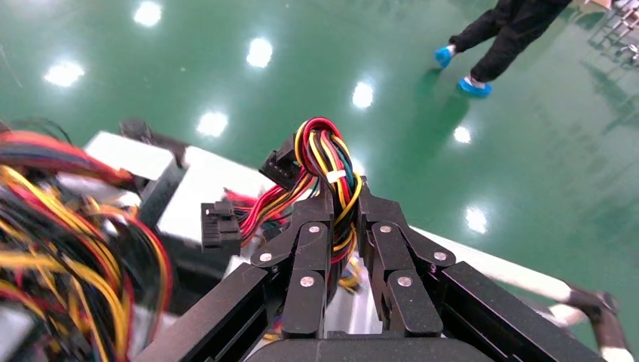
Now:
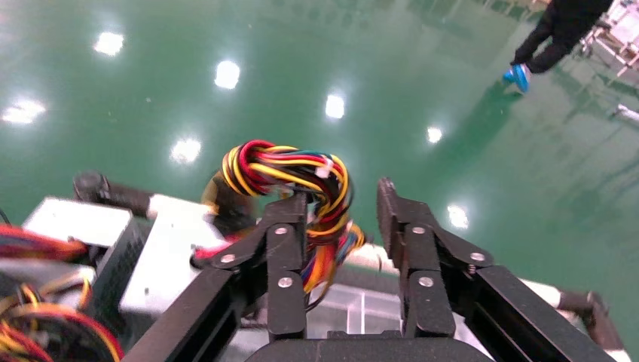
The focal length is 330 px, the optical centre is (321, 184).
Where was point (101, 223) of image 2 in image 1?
[147, 159]
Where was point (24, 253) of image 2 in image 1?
[83, 171]
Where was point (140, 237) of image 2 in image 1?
[178, 178]
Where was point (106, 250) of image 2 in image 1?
[149, 182]
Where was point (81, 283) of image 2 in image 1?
[128, 206]
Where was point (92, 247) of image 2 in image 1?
[138, 178]
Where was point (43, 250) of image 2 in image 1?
[99, 171]
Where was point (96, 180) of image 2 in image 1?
[140, 126]
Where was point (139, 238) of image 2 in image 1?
[177, 179]
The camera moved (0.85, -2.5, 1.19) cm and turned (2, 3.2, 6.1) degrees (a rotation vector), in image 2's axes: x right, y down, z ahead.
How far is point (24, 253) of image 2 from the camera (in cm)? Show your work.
Match in image 1: (83, 171)
Lens distortion: small
With the camera's turn undone = (83, 171) rotated by (-2, -3.2, -6.1) degrees = (54, 210)
Parallax in y = 210 - 253 = -43 px
Pixels from centre = 210 - 184 = 26 px
Depth = (focal length * move down - pixels from centre * move ahead) / parallax = (330 * (-2.5) - 26 * 1.19) / (-43) = (-825 - 30.94) / (-43) = -855.94 / (-43) = 19.9 cm
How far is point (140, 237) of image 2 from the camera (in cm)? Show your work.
Match in image 1: (178, 178)
Lens distortion: small
With the camera's turn undone = (178, 178) rotated by (-2, -3.2, -6.1) degrees = (156, 206)
Parallax in y = 206 - 237 = -31 px
Pixels from centre = 206 - 184 = 22 px
Depth = (focal length * move down - pixels from centre * move ahead) / parallax = (330 * (-2.5) - 22 * 1.19) / (-31) = (-825 - 26.18) / (-31) = -851.18 / (-31) = 27.5 cm
